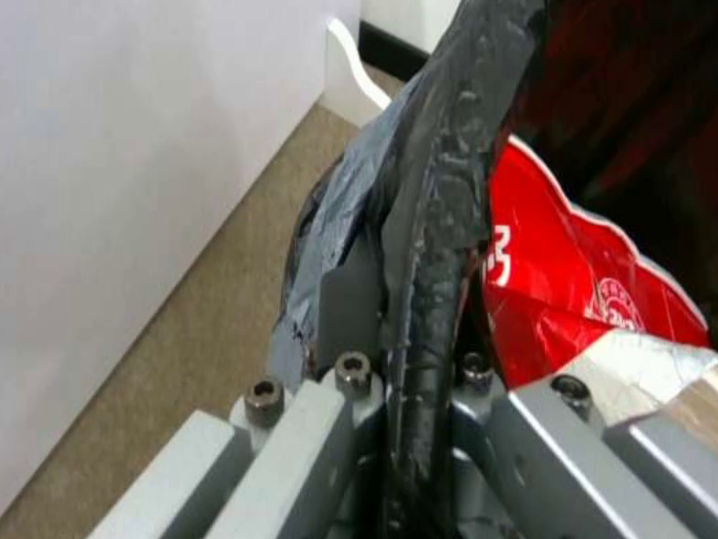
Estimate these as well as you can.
**Say the depth of the point at x=687, y=297. Report lengths in centimetres.**
21.5

**How far from the camera would you say the point at x=10, y=207 is, in centimetres?**
29.7

**Given the point at x=9, y=460 and the point at x=701, y=281, return the one closer to the camera.**
point at x=701, y=281

**Less than 110 cm between the lens and the point at x=126, y=290?**
yes

**Determine whether the point at x=0, y=11 or the point at x=47, y=367 is closer to the camera.**
point at x=0, y=11

